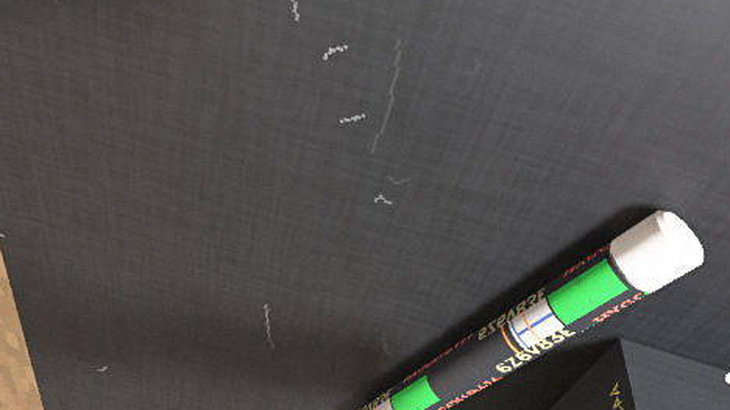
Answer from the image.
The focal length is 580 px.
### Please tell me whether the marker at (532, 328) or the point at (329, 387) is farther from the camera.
The point at (329, 387).

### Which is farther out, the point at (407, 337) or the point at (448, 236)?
The point at (407, 337).

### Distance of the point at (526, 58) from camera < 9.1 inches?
Yep.

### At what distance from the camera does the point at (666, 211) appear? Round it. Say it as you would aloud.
Five inches.

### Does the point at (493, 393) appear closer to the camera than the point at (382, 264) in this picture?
Nope.

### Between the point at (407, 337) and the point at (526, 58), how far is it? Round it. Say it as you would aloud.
Three inches.

